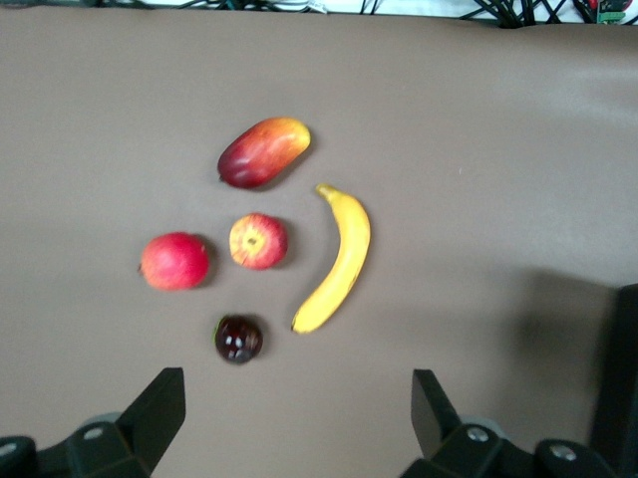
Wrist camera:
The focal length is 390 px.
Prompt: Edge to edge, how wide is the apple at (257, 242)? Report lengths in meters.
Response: about 0.07 m

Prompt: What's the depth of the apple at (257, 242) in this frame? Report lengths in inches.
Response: about 18 in

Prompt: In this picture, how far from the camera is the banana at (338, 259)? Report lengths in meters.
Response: about 0.48 m

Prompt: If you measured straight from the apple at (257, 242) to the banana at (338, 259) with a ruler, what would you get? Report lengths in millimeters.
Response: about 101 mm

